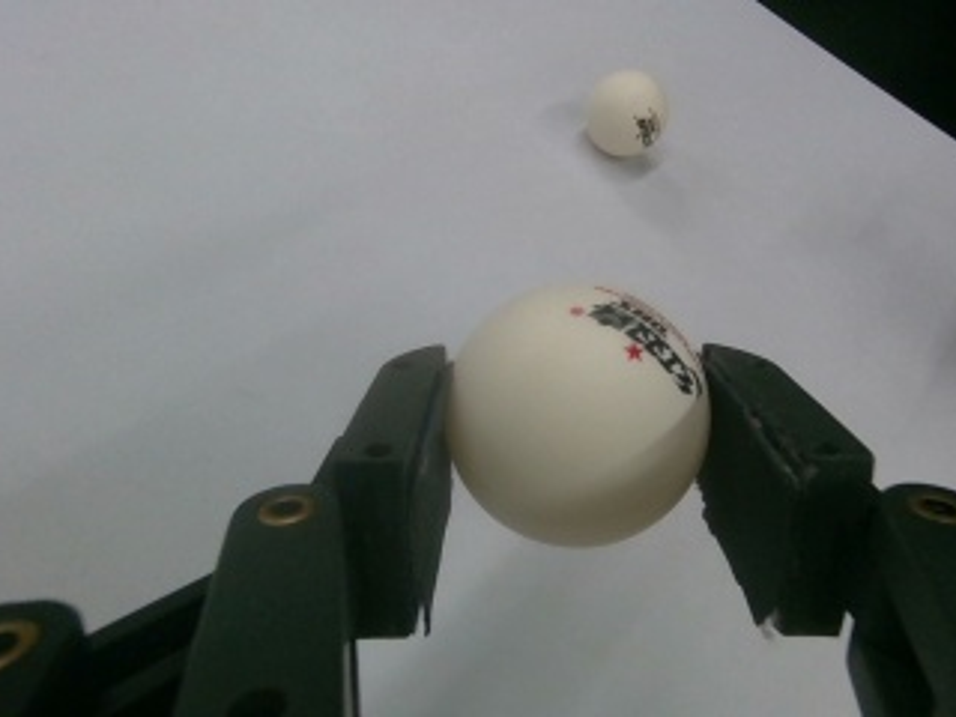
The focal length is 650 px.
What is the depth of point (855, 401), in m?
0.277
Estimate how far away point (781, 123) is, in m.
0.395
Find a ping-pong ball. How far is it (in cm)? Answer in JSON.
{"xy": [578, 395], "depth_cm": 7.2}
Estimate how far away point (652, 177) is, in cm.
32.6
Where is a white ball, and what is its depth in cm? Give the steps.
Location: (628, 112)
Edge pixels: (627, 73), (627, 156)
Apparent size = 156 - 73 = 83 px
Actual size ~ 3.7 cm
Distance from the camera = focal length * actual size / apparent size = 650 * 3.7 / 83 = 29.0 cm
